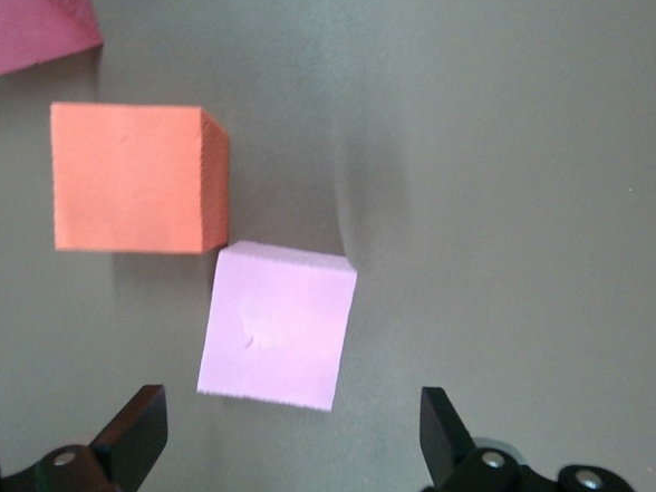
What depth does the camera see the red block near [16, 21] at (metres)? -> 0.188 metres.
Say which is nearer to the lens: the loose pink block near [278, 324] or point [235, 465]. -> The loose pink block near [278, 324].
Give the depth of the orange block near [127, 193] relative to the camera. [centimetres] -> 17.7 centimetres.
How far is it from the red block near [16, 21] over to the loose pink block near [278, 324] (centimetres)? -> 17.7 centimetres.
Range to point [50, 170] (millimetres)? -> 232 millimetres.
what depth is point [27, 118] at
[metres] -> 0.229 metres.
